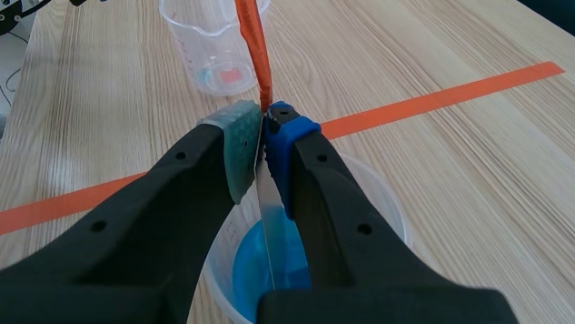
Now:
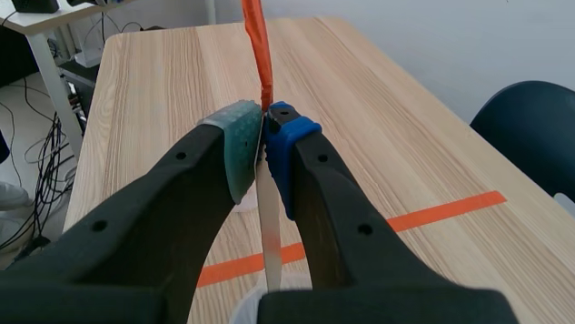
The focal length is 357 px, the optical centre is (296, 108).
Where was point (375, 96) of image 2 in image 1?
out of view
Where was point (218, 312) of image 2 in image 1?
hidden
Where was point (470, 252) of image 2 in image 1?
[524, 129]
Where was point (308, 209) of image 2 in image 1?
on the gripper
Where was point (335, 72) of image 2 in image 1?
out of view
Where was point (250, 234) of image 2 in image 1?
hidden
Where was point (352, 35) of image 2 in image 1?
out of view
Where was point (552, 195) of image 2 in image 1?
out of view
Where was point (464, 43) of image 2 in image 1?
out of view
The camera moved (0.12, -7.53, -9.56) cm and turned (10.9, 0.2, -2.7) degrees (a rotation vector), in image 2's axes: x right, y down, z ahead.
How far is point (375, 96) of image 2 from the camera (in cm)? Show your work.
Same point in image 1: out of view, so can't triangulate
Depth ≈ 65.3 cm
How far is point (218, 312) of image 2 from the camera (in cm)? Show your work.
Same point in image 1: hidden, so can't triangulate
Depth ≈ 33.6 cm
